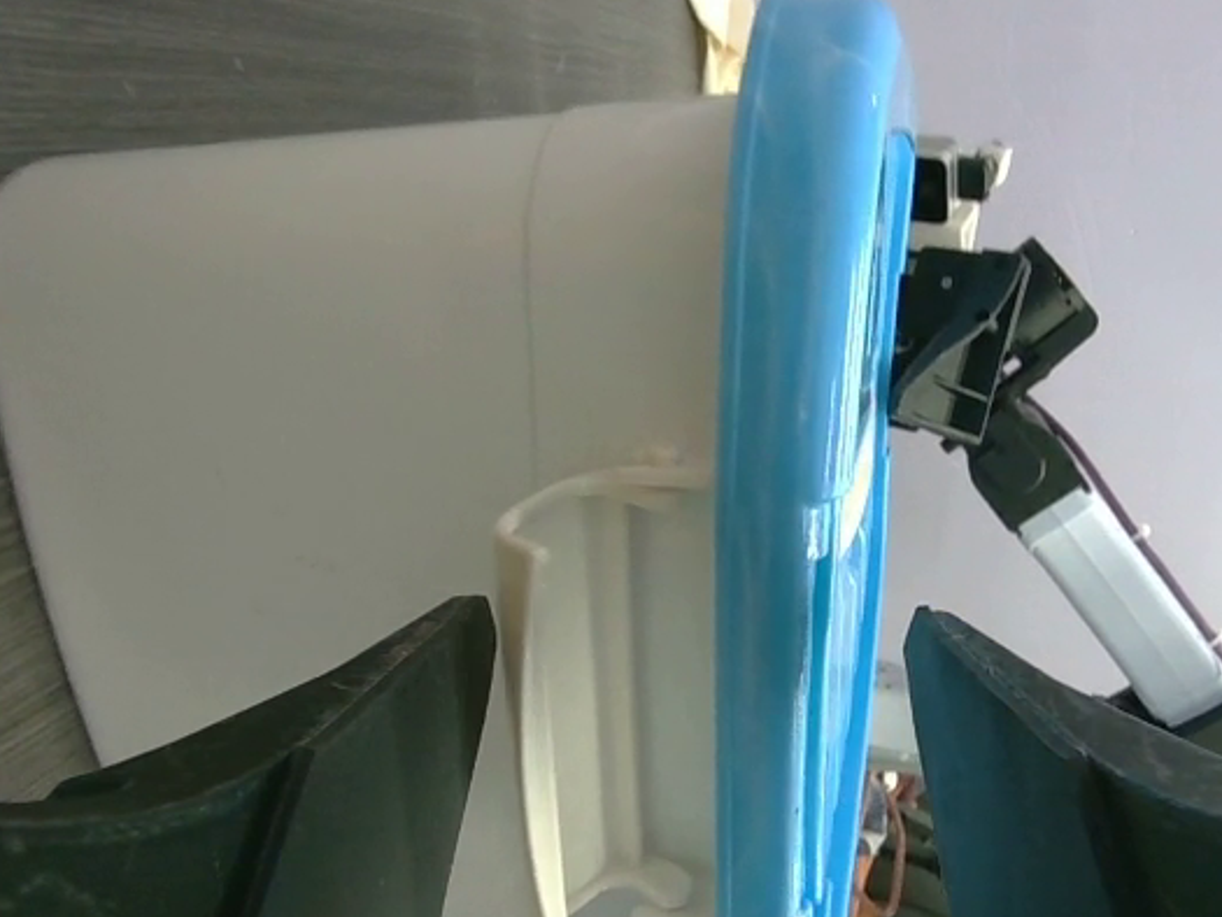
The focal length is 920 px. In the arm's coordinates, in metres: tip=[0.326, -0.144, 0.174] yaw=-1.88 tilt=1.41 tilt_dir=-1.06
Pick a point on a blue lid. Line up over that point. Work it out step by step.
Blue lid: pixel (827, 147)
Spot straight below the gripper: (575, 610)
Offset right in the picture ≈ -0.018 m (measured parallel to the ground, though from here the point appears right of the landing spot)
Offset up in the picture ≈ 0.068 m
Picture right, in the arm's axes = (cos(yaw), sin(yaw)) = (cos(-1.88), sin(-1.88)) = (-0.304, -0.953)
Picture up, in the arm's axes = (-sin(yaw), cos(yaw)) = (0.953, -0.304)
Move = offset right * picture right + offset up * picture up = -0.018 * (-0.304, -0.953) + 0.068 * (0.953, -0.304) = (0.070, -0.004) m
New position = tip + move = (0.326, -0.144) + (0.070, -0.004) = (0.396, -0.148) m
Distance to move = sqrt(0.070^2 + (-0.004)^2) = 0.070 m
Lined up before moving (within 0.02 m)? 0.070 >= 0.02, so no
